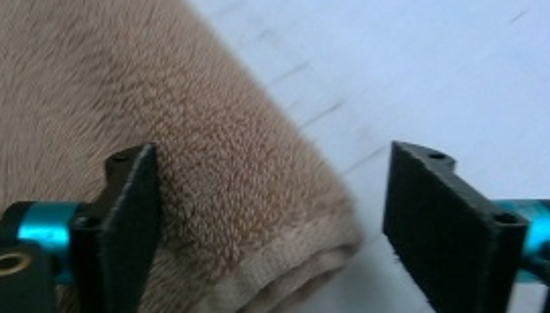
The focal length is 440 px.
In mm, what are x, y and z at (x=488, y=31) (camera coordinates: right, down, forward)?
(70, -41, 154)

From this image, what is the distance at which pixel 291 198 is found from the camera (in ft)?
0.301

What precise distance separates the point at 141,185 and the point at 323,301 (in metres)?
0.044

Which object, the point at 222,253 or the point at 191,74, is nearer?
the point at 222,253

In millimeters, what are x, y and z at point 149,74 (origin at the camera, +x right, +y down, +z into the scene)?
(-35, -23, 118)

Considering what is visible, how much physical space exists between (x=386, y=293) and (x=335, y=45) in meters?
0.081

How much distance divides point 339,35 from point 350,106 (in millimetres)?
29

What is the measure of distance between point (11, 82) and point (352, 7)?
0.390 ft

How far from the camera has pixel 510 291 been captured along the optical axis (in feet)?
0.238

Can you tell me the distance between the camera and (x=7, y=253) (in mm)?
65

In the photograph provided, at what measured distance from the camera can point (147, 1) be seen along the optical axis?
14.2 cm

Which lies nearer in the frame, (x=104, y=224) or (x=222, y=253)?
(x=104, y=224)

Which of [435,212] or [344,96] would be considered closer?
[435,212]

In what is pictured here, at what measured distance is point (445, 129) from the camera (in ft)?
0.437

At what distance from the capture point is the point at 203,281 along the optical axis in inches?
3.41

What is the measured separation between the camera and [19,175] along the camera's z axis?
0.109m

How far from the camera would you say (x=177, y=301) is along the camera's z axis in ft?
0.282

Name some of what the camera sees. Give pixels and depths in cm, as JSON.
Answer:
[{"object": "bare mat", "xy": [508, 49], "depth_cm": 14.9}]
